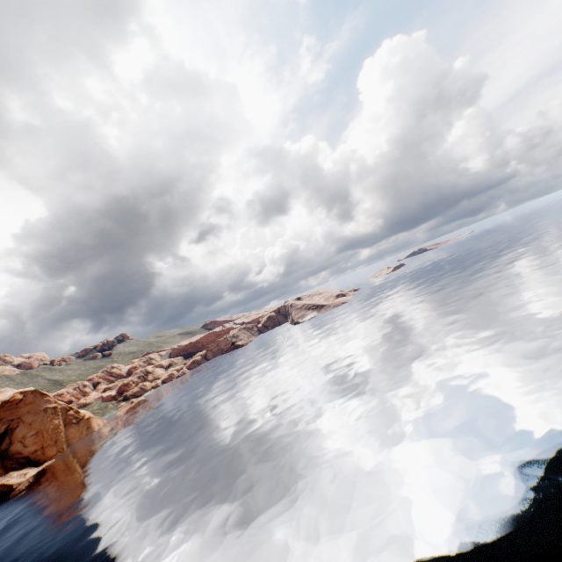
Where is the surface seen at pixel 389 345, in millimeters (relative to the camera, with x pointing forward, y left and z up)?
(51312, -19803, -11786)

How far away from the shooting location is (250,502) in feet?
84.1

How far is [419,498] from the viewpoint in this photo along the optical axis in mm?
19141

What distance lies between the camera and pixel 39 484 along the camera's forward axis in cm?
5659

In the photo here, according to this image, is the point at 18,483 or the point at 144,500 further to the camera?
the point at 18,483

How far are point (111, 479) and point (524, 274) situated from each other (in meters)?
86.2

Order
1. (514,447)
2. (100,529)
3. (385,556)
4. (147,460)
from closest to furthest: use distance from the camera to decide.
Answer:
(385,556)
(514,447)
(100,529)
(147,460)

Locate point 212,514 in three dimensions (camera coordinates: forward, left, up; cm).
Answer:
(2622, 635, -2175)

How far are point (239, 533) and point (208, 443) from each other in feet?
68.9

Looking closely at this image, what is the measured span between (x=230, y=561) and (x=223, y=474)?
12.1 meters

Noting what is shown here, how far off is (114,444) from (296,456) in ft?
174

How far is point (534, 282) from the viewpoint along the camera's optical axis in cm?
5225

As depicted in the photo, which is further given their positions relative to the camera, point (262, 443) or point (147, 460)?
point (147, 460)

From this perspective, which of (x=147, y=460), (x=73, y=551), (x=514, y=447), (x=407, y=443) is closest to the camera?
(x=514, y=447)

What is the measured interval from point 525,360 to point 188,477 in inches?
1606

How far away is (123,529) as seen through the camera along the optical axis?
29.6m

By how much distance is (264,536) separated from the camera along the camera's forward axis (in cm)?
2128

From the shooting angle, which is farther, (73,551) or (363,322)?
(363,322)

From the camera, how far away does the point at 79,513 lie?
37.3 metres

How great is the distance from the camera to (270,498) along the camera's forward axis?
25125 mm

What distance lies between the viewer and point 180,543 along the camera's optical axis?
24.3 meters

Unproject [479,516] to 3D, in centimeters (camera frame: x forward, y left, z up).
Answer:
(1641, -1161, -1377)

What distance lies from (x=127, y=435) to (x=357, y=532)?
6381 centimetres
